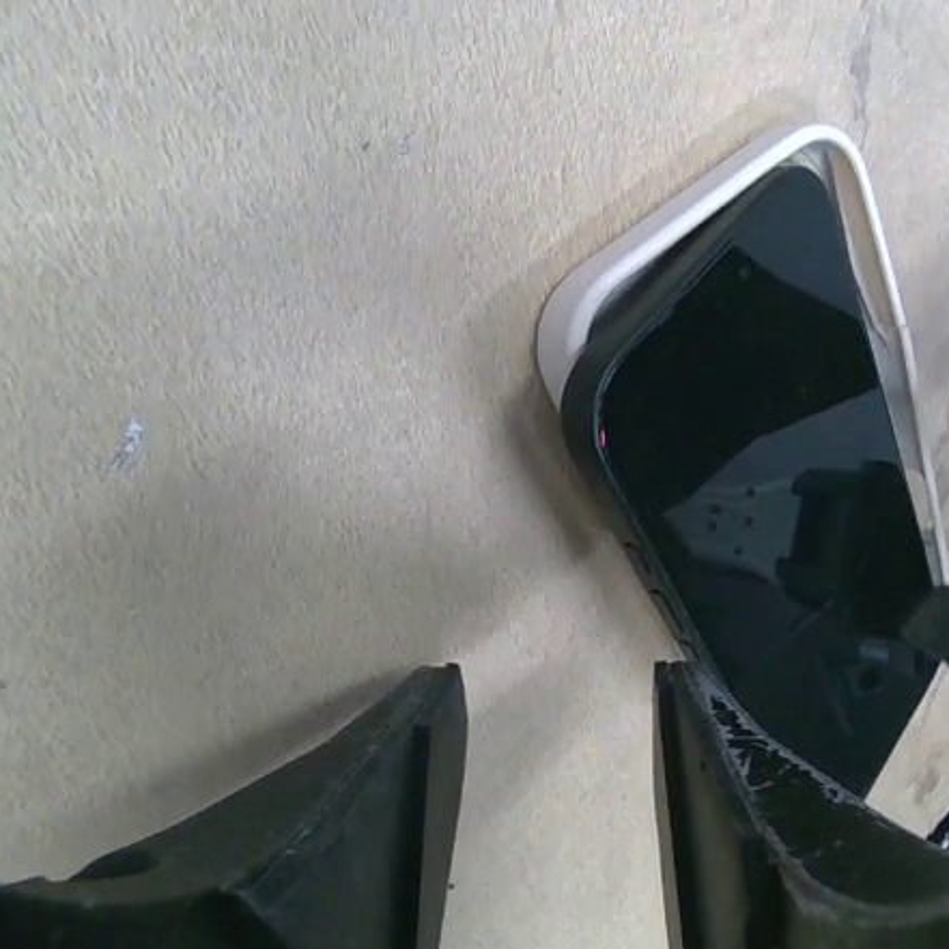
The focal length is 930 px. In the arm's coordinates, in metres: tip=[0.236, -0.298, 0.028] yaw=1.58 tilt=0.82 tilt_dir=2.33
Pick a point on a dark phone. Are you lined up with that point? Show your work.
Dark phone: at (726, 407)
Where the gripper would land, going straight down: (493, 638)
Error right in the image ≈ 0.037 m
Error up in the image ≈ 0.039 m
Image right, in the arm's axes = (cos(yaw), sin(yaw)) = (cos(1.58), sin(1.58)) = (-0.009, 1.000)
Image up, in the arm's axes = (-sin(yaw), cos(yaw)) = (-1.000, -0.009)
Move = error right × image right + error up × image up = 0.037 × (-0.009, 1.000) + 0.039 × (-1.000, -0.009) = (-0.039, 0.037) m
New position = tip + move = (0.236, -0.298) + (-0.039, 0.037) = (0.197, -0.261) m
Length of the move = √((-0.039)² + 0.037²) = 0.054 m
Lined up (within 0.02 m)? 0.054 ≥ 0.02, so no
